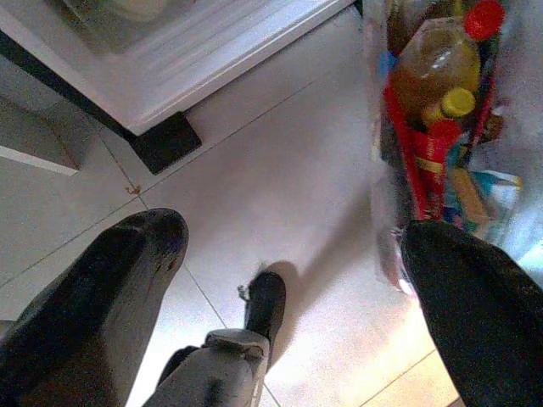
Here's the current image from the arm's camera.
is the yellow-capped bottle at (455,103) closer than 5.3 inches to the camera no
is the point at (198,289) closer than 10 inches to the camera no
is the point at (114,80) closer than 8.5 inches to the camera no
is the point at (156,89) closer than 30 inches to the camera yes
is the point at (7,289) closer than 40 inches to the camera yes
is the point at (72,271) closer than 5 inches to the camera yes
